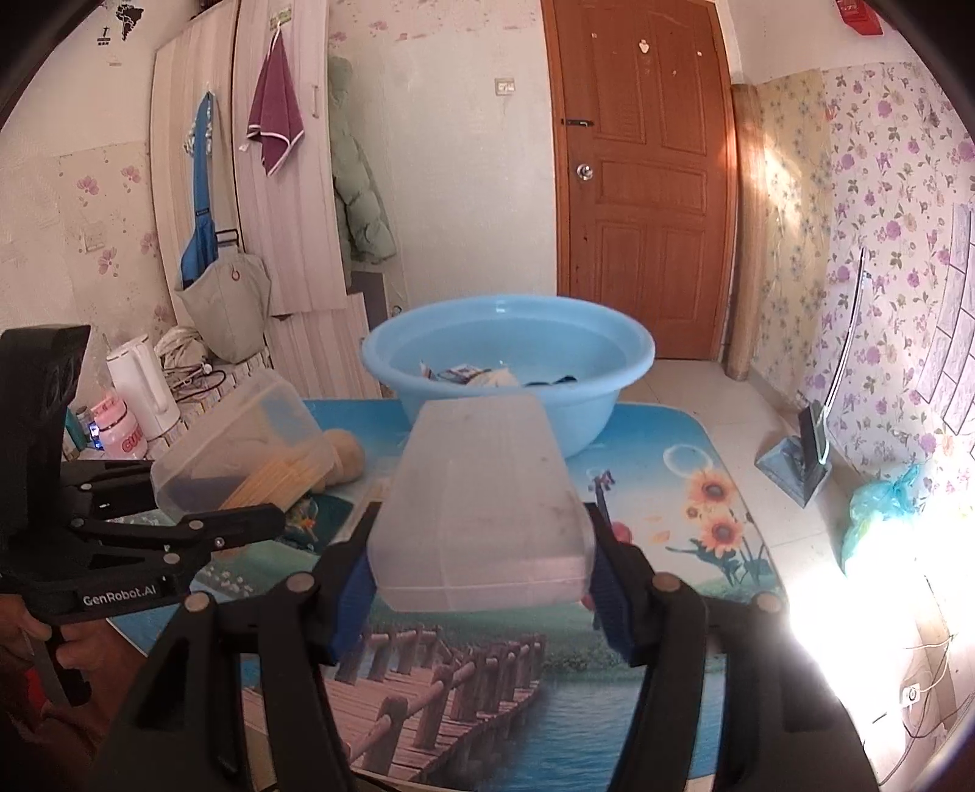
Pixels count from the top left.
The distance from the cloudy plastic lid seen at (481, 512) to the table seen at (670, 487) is 22.4 cm.
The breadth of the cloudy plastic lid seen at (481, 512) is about 6.1 cm.
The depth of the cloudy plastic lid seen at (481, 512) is 10.7 cm.
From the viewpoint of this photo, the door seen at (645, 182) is 129.2 cm away.
